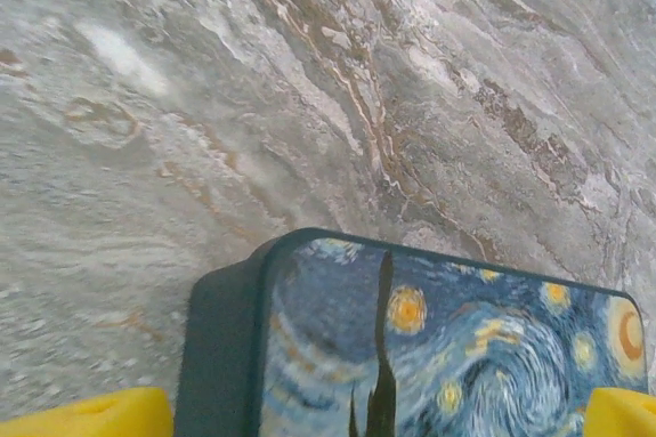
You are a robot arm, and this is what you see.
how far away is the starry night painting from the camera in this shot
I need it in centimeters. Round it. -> Maybe 12 cm.
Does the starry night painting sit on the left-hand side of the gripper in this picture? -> No.
